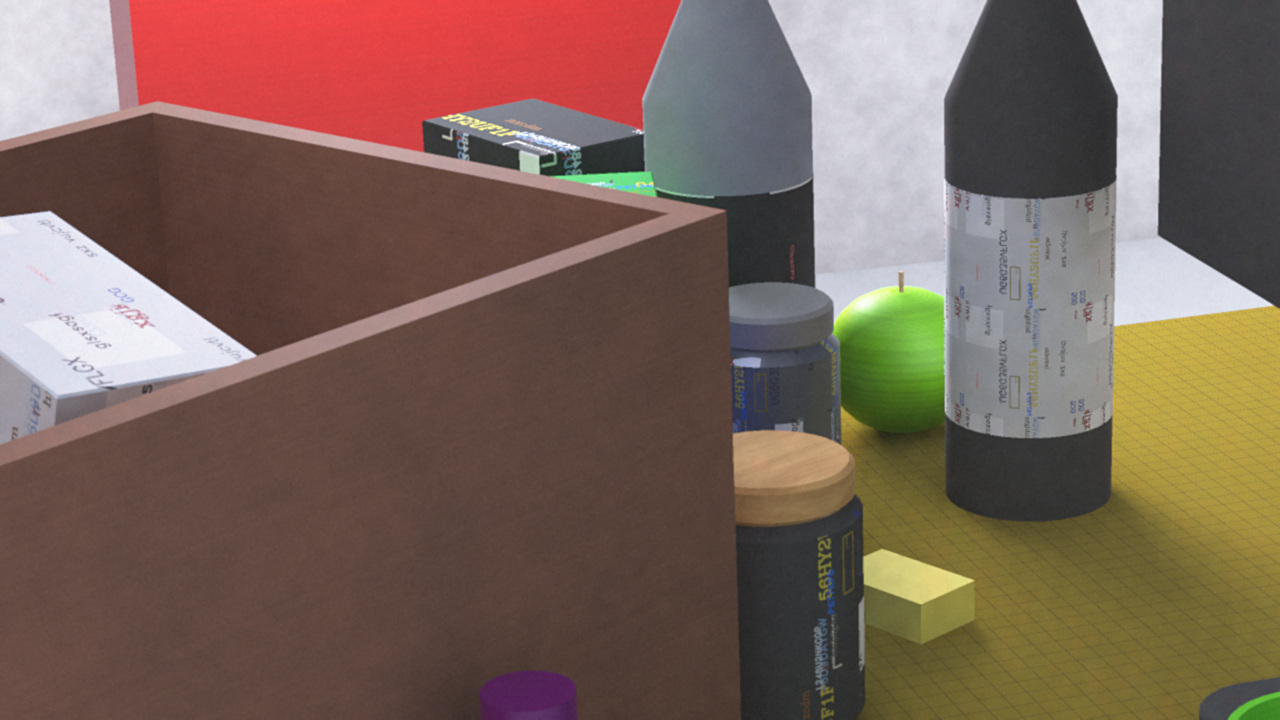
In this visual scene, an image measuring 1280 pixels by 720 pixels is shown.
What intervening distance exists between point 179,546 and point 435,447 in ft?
0.34

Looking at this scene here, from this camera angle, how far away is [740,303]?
120.0 cm

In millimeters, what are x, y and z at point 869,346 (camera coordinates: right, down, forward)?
(110, -6, 1351)

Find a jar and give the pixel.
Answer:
[798, 578]

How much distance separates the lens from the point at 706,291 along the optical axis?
0.96 m

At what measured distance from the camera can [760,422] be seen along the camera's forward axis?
1189 millimetres

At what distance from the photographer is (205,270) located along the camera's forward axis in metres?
1.14

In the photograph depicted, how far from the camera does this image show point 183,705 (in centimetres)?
81.2

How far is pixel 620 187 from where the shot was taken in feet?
3.94

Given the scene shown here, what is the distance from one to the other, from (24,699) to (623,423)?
24.6cm

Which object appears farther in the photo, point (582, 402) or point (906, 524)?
point (906, 524)

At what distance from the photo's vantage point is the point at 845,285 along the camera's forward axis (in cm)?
380.2

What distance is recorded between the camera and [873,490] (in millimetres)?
1313

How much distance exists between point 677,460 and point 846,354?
1.332 ft

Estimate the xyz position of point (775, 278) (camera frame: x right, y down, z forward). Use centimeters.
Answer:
(6.0, -3.6, 126.1)

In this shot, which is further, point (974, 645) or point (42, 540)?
point (974, 645)

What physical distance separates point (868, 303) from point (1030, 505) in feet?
0.49

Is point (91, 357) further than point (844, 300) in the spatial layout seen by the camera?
No
